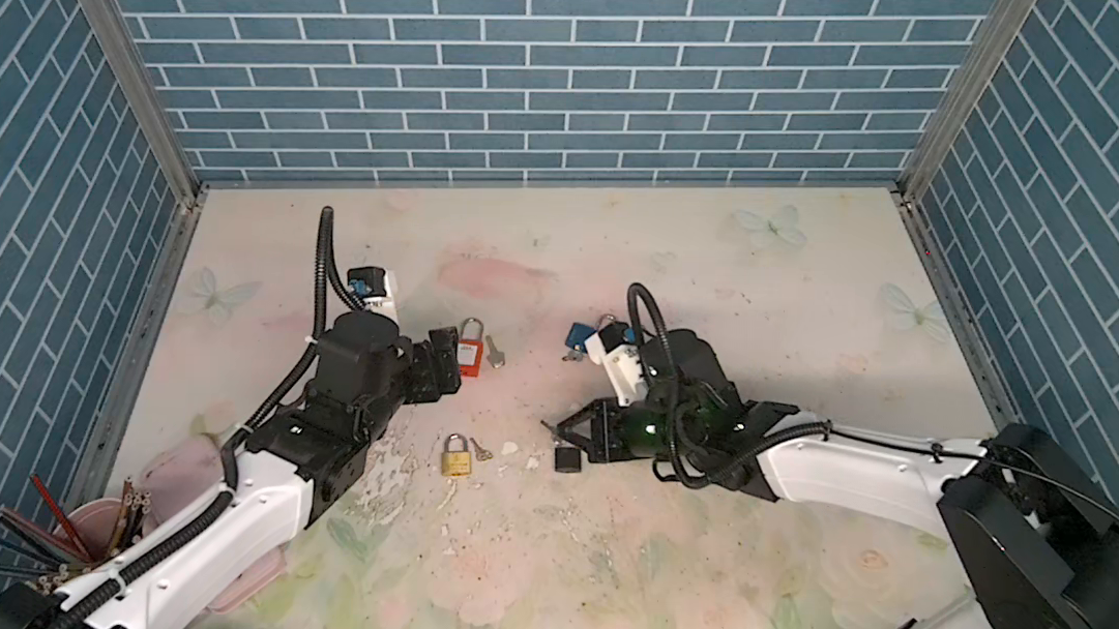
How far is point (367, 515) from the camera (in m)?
0.892
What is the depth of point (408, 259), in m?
1.149
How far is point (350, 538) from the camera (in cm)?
87.7
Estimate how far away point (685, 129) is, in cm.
119.3
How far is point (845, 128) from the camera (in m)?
1.193
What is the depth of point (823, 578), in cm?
85.3
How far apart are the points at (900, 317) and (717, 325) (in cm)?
26.3
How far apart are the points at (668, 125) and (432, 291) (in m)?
0.445
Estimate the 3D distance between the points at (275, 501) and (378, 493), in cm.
37.4
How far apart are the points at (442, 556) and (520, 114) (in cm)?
63.8
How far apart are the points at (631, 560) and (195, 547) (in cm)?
52.1
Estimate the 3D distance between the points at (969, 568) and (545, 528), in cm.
49.4
